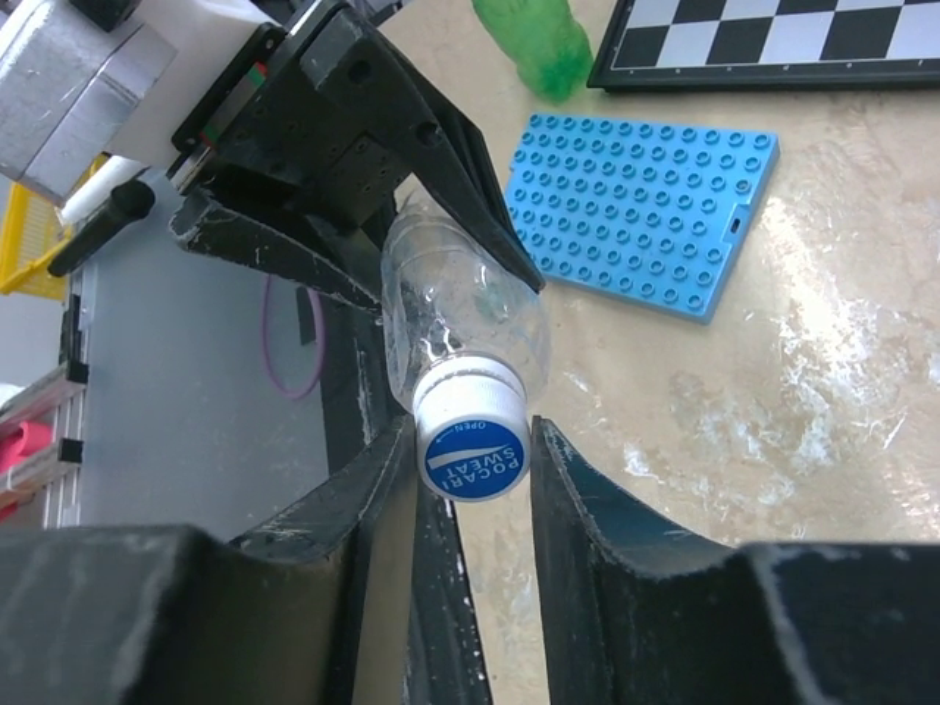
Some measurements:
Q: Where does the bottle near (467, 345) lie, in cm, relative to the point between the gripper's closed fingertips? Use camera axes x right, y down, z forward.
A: (-0.2, -2.2, 1.2)
